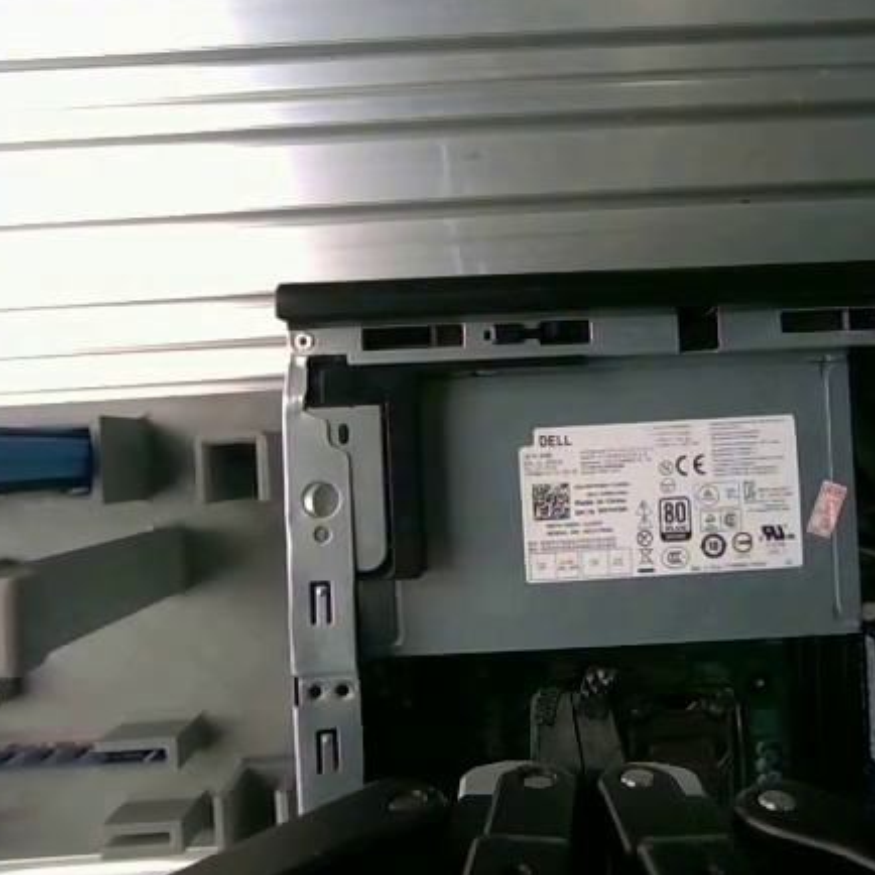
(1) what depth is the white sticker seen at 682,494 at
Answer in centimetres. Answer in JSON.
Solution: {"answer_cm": 21.9}
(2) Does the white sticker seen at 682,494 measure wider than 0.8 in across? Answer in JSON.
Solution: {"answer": true}
